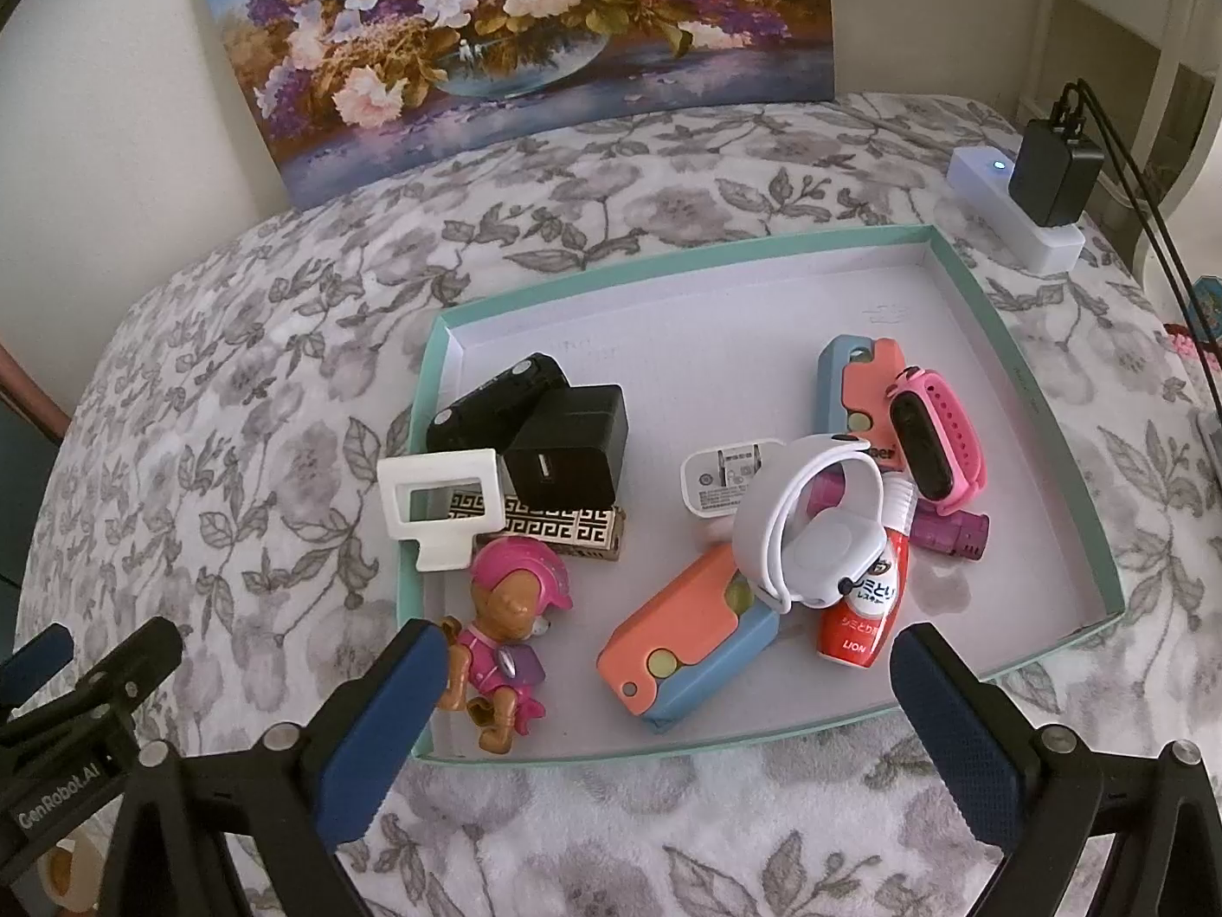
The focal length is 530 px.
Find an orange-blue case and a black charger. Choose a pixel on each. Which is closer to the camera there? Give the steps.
Orange-blue case: at (686, 642), depth: about 18.3 cm
Black charger: at (1045, 204), depth: about 24.0 cm
Depths: 18.3 < 24.0
Closer: orange-blue case
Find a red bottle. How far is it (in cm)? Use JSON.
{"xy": [864, 607], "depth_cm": 17.7}
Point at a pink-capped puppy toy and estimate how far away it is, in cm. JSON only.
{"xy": [504, 633], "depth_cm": 18.9}
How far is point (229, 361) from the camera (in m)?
0.347
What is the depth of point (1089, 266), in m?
0.271
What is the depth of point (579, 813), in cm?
17.7
